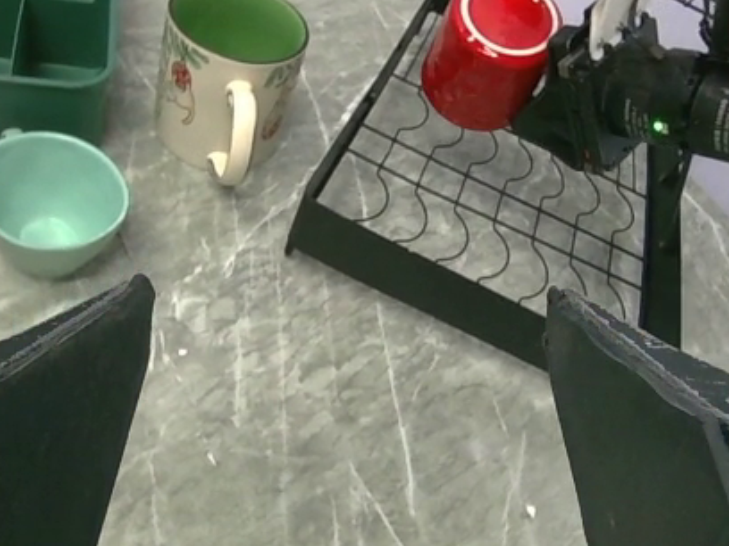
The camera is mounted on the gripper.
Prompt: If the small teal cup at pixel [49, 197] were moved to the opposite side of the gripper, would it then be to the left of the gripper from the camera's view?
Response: no

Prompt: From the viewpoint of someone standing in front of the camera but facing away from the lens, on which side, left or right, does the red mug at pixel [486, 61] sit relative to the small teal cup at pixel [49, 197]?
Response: right

